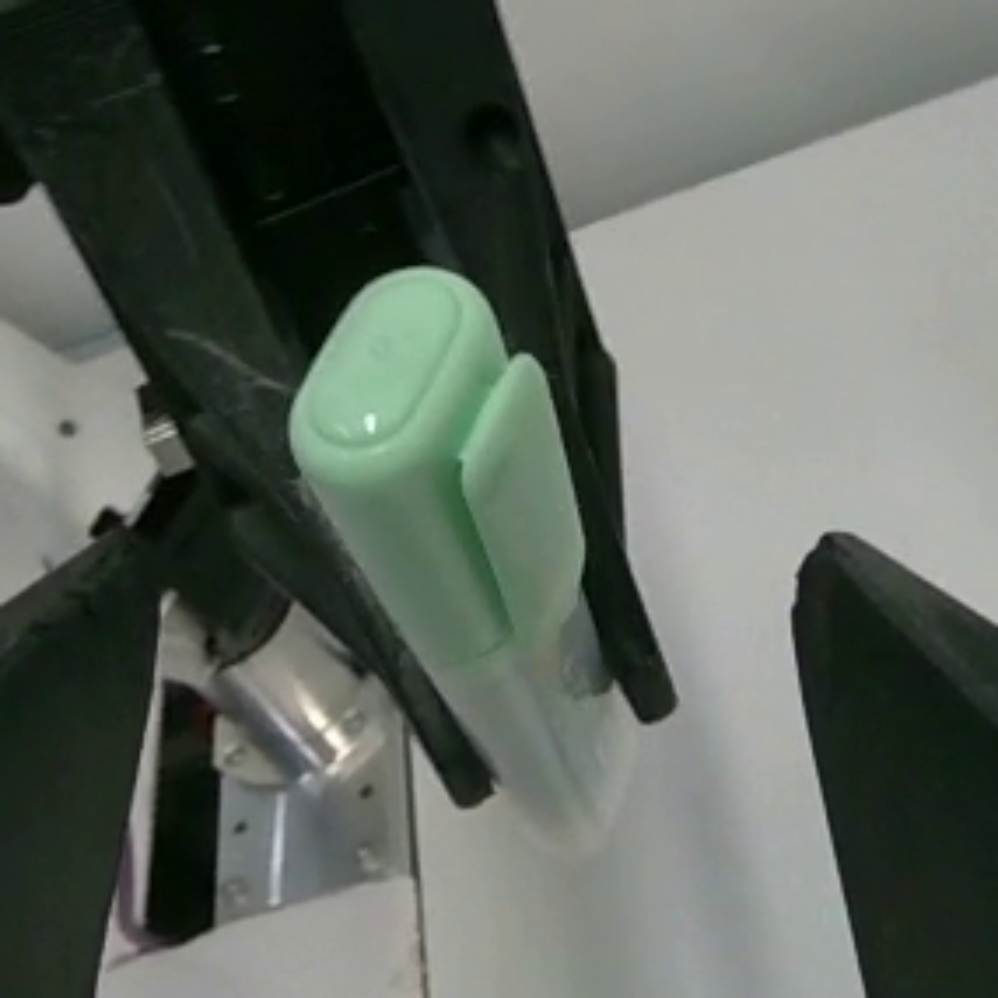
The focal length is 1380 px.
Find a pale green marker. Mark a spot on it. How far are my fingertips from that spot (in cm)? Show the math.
Where the fingertips would meet: at (475, 569), depth ~ 14.9 cm
Pale green marker: at (425, 439), depth ~ 11.7 cm
Forward = object depth - fingertip depth = 11.7 - 14.9 = -3.2 cm
Right of the fingertips ~ -0.4 cm
Down from the fingertips ~ -1.6 cm
Total distance = sqrt(forward**2 + right**2 + down**2) = sqrt((-3.2)**2 + (-0.4)**2 + (-1.6)**2) = 3.6 cm
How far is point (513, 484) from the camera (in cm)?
13.0
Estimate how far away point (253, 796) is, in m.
0.60
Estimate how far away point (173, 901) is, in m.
0.59
